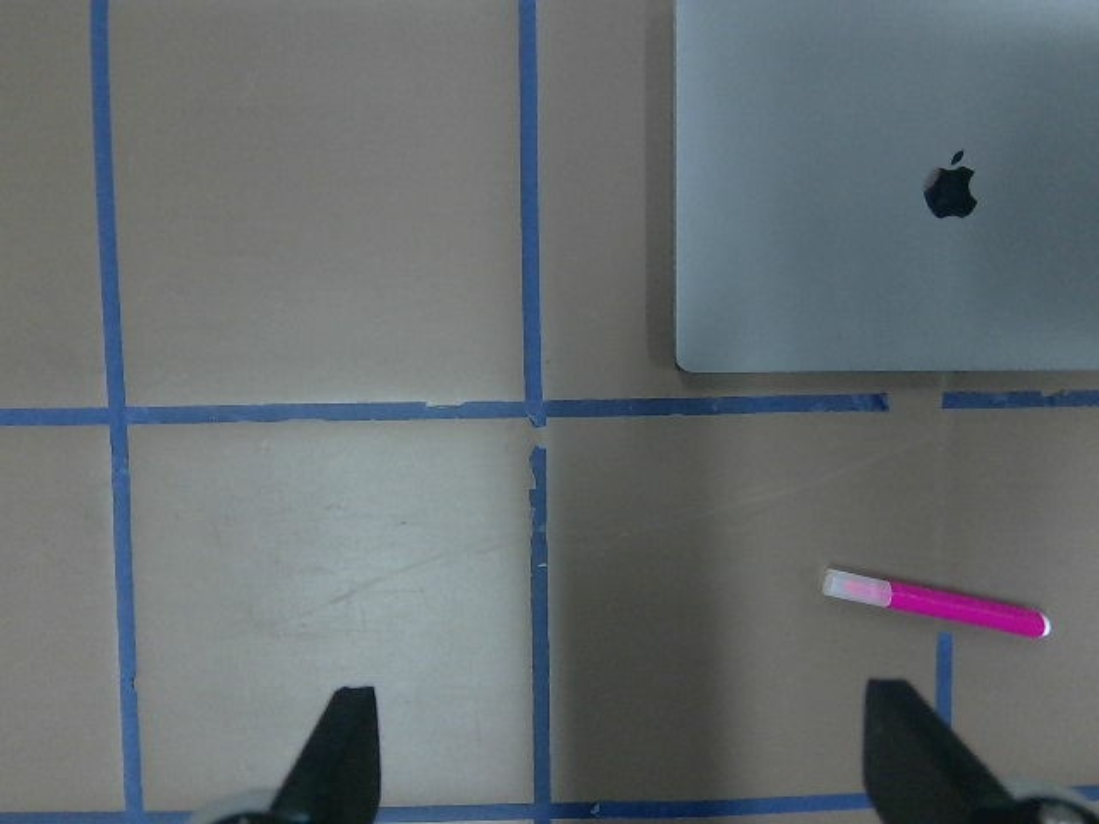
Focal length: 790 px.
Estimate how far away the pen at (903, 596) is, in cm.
46.6
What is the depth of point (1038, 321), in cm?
45.7
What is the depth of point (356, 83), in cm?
44.9
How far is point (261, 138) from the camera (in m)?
0.450
